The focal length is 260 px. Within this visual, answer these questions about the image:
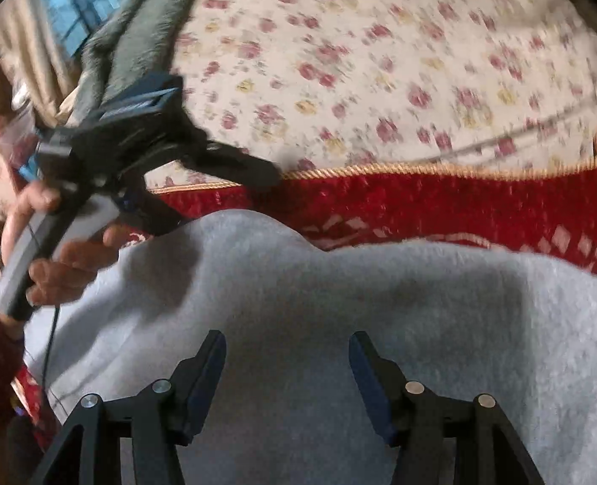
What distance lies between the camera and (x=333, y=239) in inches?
11.67

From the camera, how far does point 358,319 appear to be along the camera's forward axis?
4.87 inches

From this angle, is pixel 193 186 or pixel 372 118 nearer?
pixel 372 118

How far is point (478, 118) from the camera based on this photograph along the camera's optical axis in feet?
0.74

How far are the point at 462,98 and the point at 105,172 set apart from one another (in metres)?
0.35

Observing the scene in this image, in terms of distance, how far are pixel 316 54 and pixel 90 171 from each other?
0.984 ft

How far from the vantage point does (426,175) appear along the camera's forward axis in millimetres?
269

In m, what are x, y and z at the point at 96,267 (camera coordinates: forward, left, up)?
(0.142, 0.142, -0.014)

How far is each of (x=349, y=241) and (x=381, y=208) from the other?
0.172 feet

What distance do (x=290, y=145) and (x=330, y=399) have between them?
11.78 inches

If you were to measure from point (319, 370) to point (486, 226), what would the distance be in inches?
9.64

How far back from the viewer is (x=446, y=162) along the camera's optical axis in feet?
0.84

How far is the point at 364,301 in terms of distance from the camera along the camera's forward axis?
12.9 cm

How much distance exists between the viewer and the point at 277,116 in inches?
12.59

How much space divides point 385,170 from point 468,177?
4.03 inches

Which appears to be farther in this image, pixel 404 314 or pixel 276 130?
pixel 276 130

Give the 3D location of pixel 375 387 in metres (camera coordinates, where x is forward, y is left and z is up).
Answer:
(0.078, -0.028, -0.050)

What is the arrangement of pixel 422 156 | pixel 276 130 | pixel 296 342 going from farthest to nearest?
1. pixel 276 130
2. pixel 422 156
3. pixel 296 342

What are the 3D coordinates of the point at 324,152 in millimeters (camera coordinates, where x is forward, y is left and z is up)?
(311, -32, 112)

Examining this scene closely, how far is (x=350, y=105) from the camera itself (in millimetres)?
282

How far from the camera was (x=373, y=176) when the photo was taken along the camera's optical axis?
29.4cm

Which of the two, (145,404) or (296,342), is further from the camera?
(296,342)

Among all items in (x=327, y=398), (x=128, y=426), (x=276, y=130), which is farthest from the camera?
(x=276, y=130)
